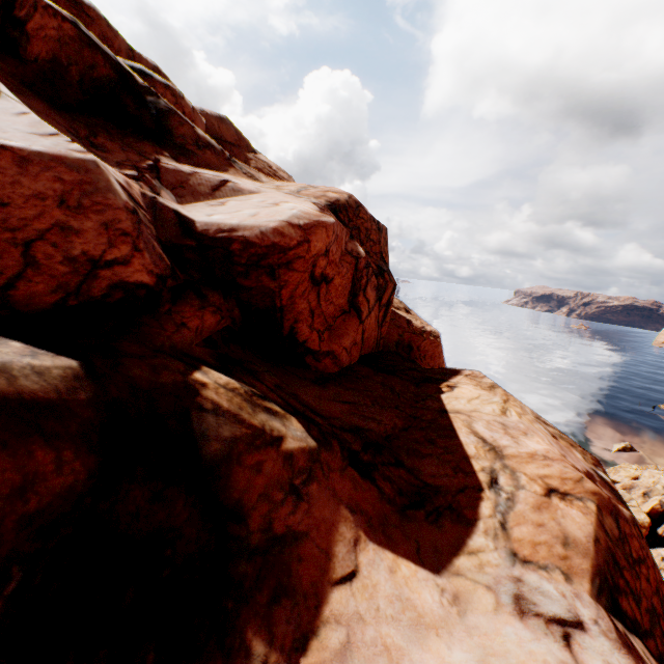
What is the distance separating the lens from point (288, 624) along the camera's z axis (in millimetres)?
5367

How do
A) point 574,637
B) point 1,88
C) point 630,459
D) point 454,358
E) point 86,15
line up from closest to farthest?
point 574,637
point 1,88
point 86,15
point 630,459
point 454,358

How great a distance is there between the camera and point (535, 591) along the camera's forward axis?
661 centimetres

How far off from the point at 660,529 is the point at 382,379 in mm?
30919

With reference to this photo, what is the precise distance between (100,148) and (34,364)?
901 centimetres

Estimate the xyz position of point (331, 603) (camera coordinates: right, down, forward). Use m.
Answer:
(-0.01, 4.76, 5.82)

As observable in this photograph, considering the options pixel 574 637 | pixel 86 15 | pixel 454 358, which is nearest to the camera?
pixel 574 637

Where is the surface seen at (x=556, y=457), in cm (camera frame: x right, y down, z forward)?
(635, 354, 939)

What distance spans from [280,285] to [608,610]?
35.2ft

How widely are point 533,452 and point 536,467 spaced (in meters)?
0.53

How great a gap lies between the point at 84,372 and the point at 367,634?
20.8 feet

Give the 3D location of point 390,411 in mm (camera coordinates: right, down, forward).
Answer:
(1920, 2600, 10875)

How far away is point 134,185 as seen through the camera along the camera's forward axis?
370 inches

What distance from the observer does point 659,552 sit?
2398cm

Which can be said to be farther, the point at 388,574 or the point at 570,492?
the point at 570,492

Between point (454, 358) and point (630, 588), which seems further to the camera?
point (454, 358)

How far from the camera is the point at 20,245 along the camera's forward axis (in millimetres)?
6734

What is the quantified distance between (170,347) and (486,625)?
849cm

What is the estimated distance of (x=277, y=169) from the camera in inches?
1185

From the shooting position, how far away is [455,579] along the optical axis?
664 centimetres

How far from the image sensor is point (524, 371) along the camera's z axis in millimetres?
73438

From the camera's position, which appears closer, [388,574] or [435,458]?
[388,574]

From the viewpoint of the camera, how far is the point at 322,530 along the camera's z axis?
6656 mm
